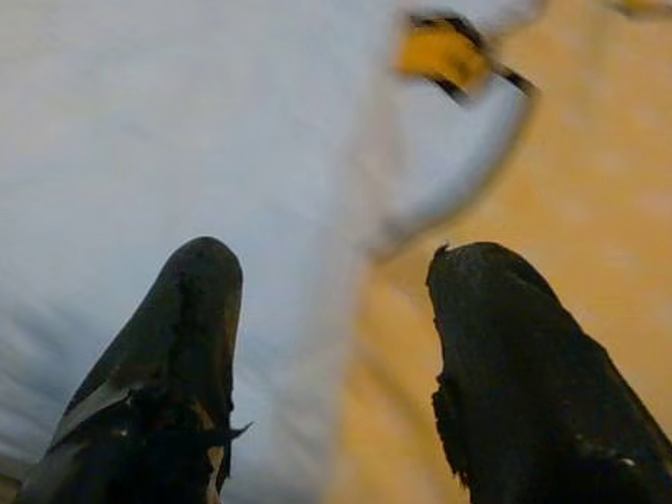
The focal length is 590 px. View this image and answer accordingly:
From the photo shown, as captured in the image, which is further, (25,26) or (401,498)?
(25,26)

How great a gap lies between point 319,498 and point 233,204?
0.153 m

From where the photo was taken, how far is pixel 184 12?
0.412 metres

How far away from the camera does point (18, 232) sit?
309 mm

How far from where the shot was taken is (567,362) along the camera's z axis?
6.9 centimetres

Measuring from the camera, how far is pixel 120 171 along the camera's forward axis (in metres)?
0.327

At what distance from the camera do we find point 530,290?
8.4 centimetres

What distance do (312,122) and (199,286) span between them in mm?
280

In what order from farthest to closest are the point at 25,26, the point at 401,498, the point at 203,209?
the point at 25,26, the point at 203,209, the point at 401,498

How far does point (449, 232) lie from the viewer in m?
0.286

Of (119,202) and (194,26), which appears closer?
(119,202)

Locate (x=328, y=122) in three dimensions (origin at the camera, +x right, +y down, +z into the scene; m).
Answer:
(-0.005, -0.079, 0.352)

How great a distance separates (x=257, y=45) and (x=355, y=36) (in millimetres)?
69

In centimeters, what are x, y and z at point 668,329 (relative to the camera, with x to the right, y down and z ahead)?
(14.7, 3.4, 27.1)

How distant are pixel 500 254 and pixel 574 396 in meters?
0.033

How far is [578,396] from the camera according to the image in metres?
0.066

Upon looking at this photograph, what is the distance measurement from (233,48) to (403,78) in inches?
4.66

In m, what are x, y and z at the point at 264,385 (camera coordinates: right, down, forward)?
(-0.036, 0.066, 0.290)

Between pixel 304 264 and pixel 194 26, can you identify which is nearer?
pixel 304 264

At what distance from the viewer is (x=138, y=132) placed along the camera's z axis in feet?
1.123

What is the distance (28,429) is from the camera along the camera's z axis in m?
0.328

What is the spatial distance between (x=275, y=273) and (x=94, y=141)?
5.61 inches

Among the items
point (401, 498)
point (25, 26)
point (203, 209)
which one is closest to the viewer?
point (401, 498)
